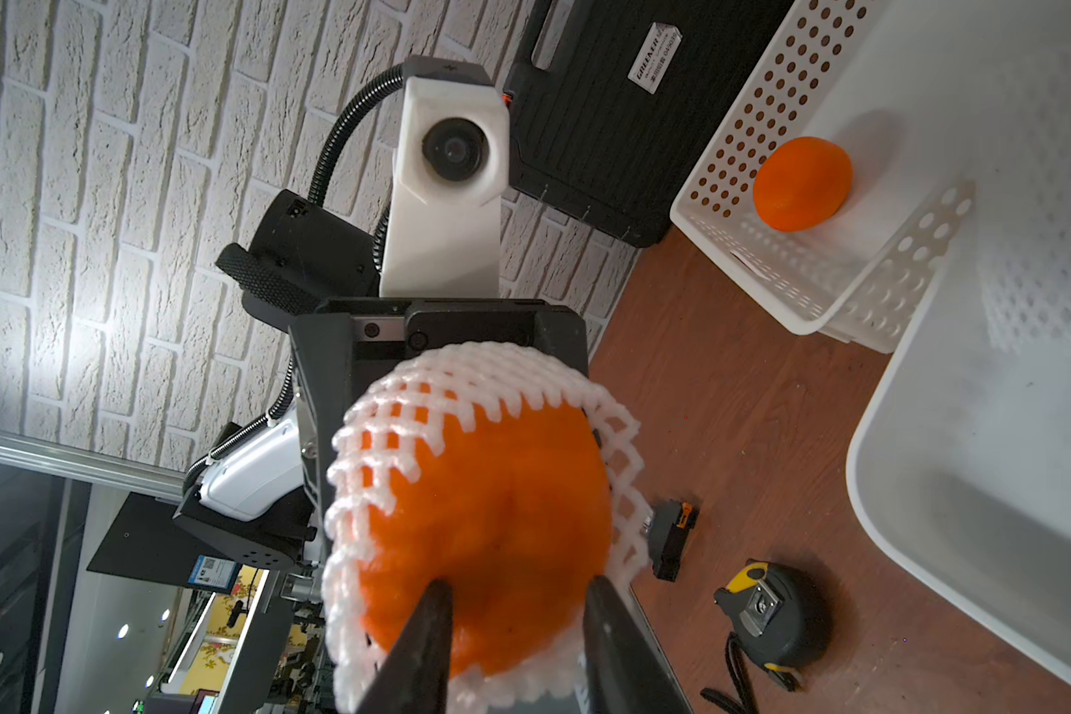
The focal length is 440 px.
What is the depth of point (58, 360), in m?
0.664
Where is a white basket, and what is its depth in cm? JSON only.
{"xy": [887, 25], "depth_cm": 39.0}
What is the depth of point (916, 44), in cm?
36.0
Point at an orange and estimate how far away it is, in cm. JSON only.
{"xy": [804, 179], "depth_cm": 37.1}
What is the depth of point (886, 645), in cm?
27.1
